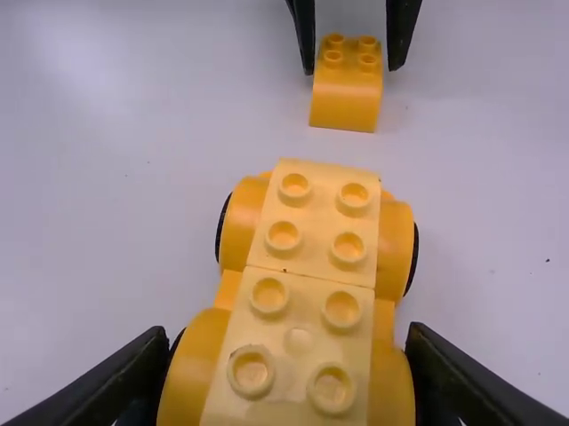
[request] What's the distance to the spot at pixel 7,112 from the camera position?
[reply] It's about 6.9in away.
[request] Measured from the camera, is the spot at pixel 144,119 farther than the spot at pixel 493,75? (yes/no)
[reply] No
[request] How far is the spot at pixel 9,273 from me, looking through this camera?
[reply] It's 4.9in away.
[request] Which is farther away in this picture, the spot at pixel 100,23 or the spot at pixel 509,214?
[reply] My answer is the spot at pixel 100,23.
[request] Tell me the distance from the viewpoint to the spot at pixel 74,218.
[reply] Estimated at 5.5in.
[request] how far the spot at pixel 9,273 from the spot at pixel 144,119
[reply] ~3.5in
